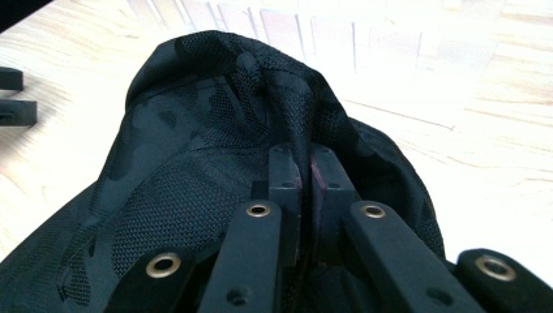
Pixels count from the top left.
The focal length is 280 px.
Q1. Does the surface at <22, 55> lie beyond 34 in of the camera? Reply YES or NO.
A1. NO

Q2. Checking: how far is the black cap at <196, 181> from the surface at <243, 136>? Use inches. Just the number.
A2. 1.2

Q3. Can you tell if the black cap at <196, 181> is more than 2 in away from the camera? Reply YES or NO.
A3. YES

Q4. Is the surface at <243, 136> in excess of 6.6 in from the lens? Reply YES or NO.
A4. NO

Q5. what depth is the surface at <494, 108> at
Use inches. Just the number.
A5. 7.7

Q6. Checking: how far is the surface at <108, 88> from the surface at <230, 136>? Use inches. Just the number.
A6. 9.2

Q7. Please give distance of the surface at <403, 43> from the surface at <22, 55>. Use inches. Just the number.
A7. 17.4

Q8. Range to the surface at <230, 136>? Use inches. Just the number.
A8. 4.6

